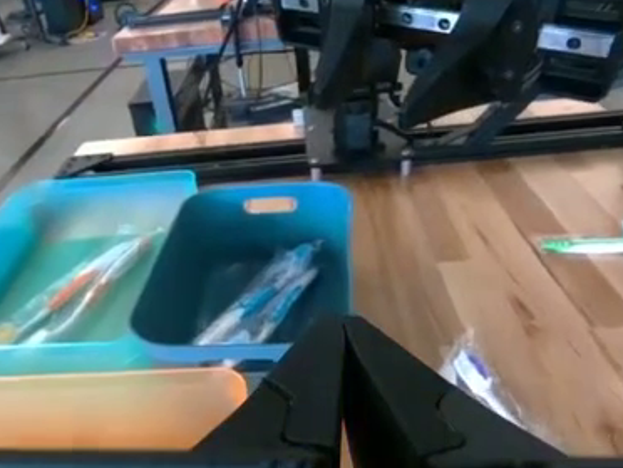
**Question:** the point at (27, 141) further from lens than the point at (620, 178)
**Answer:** yes

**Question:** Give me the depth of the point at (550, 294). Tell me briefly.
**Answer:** Roughly 44.8 cm from the viewpoint.

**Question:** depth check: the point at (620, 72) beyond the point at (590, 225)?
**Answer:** no

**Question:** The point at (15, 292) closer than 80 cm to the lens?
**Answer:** yes

